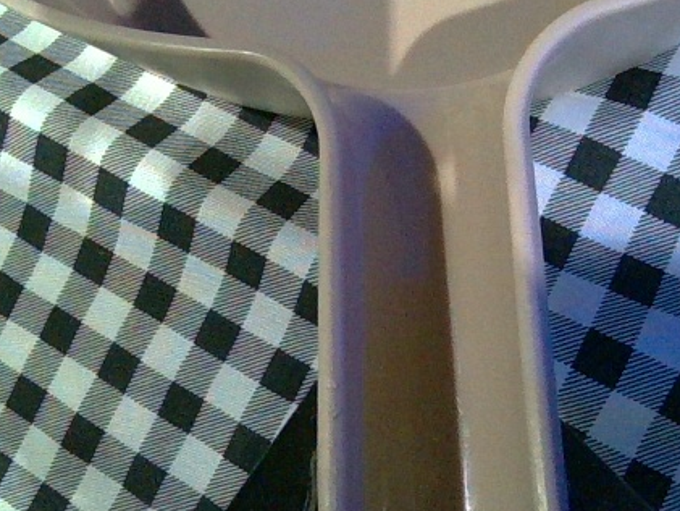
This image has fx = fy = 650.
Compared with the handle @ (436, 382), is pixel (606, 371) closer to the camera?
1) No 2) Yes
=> 1)
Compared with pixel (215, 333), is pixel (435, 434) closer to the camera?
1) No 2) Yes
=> 2)
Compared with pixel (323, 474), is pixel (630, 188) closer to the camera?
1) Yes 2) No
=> 2)
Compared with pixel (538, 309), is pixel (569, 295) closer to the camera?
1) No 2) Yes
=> 1)
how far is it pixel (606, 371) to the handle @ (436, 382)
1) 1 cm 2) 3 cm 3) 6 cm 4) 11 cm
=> 3)
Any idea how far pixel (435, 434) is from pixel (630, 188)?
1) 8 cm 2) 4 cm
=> 1)
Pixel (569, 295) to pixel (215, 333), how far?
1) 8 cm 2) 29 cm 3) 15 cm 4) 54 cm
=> 1)
